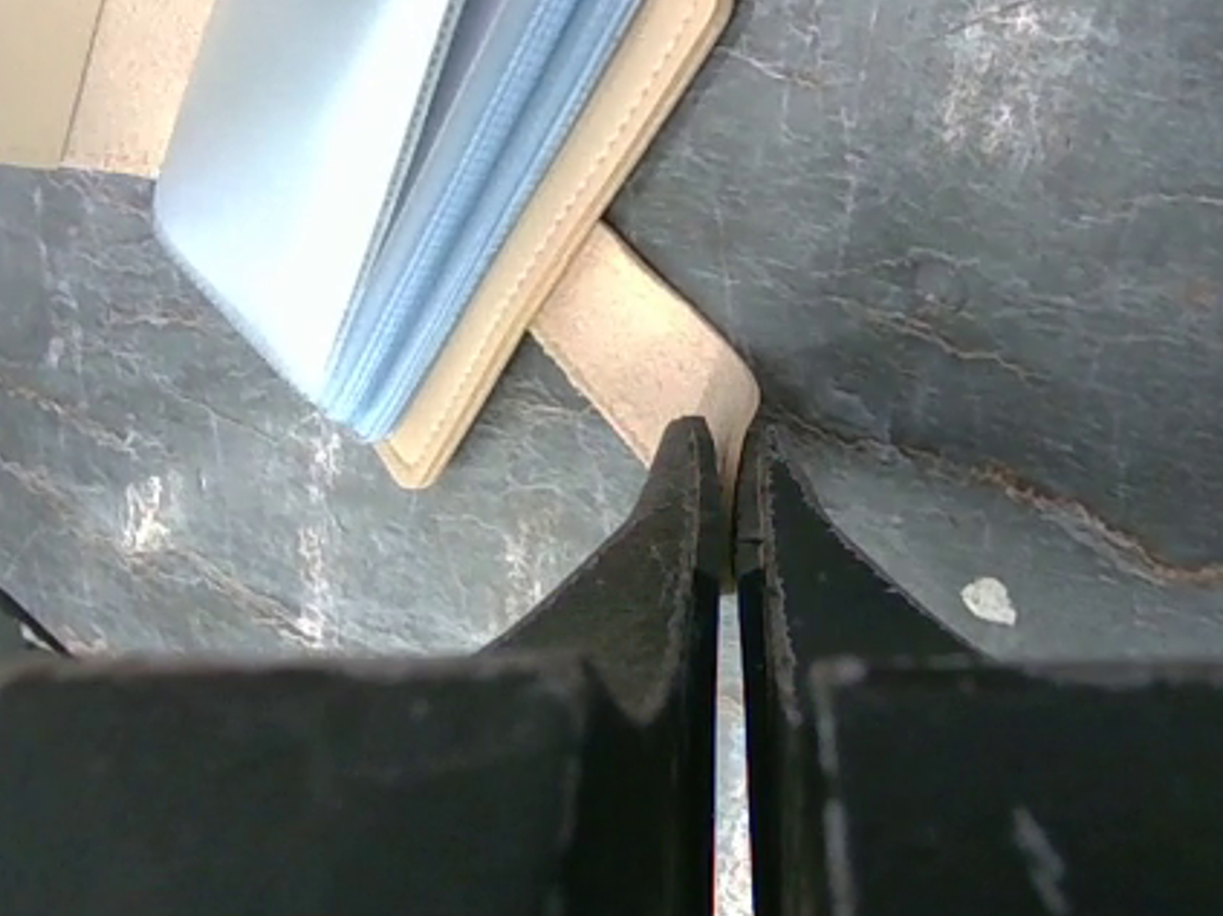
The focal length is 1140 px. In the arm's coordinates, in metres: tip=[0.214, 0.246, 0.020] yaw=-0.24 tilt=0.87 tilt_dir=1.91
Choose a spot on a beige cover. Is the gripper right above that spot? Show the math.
Beige cover: at (73, 96)
Going straight down, the gripper lands at: (768, 431)
Error right in the picture ≈ -0.133 m
Error up in the picture ≈ 0.046 m
Picture right, in the arm's axes = (cos(yaw), sin(yaw)) = (cos(-0.24), sin(-0.24)) = (0.971, -0.238)
Picture up, in the arm's axes = (-sin(yaw), cos(yaw)) = (0.238, 0.971)
Move = error right * picture right + error up * picture up = -0.133 * (0.971, -0.238) + 0.046 * (0.238, 0.971) = (-0.118, 0.076) m
Target = tip + move = (0.214, 0.246) + (-0.118, 0.076) = (0.096, 0.322) m
Distance to move = sqrt((-0.118)^2 + 0.076^2) = 0.140 m
Lined up (within 0.02 m)? 0.140 >= 0.02, so no
